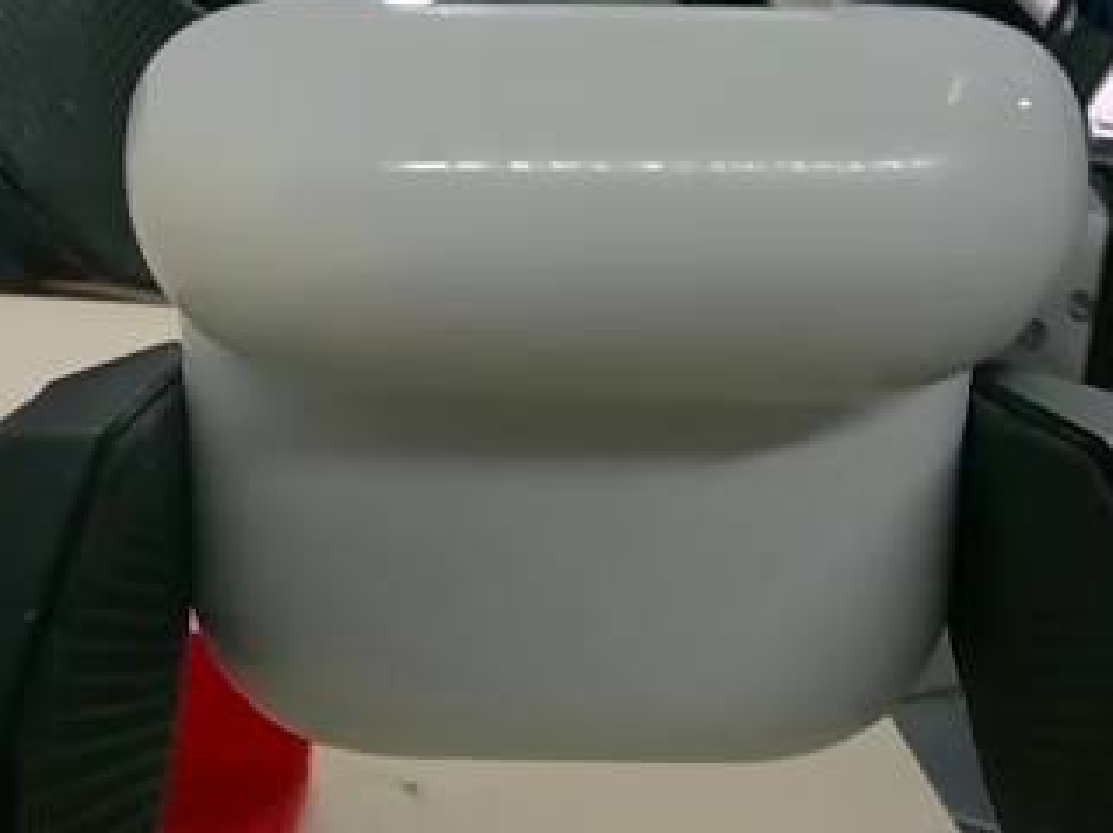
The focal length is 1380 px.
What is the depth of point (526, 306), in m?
0.075
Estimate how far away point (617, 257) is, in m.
0.074
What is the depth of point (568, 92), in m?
0.076
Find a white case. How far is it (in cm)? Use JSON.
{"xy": [596, 376], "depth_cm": 7.8}
